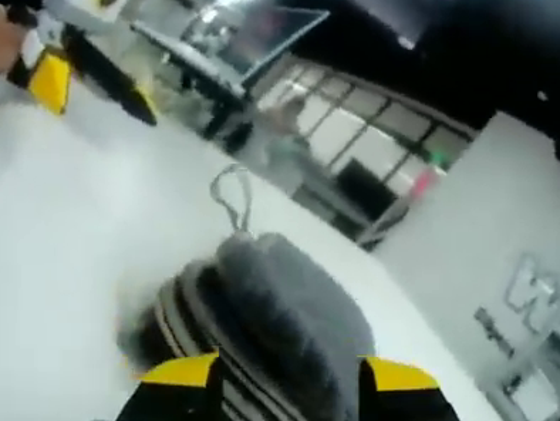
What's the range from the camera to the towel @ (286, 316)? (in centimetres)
13.2cm
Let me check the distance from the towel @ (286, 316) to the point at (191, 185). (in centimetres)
28.5cm
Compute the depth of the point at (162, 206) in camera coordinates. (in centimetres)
28.2cm
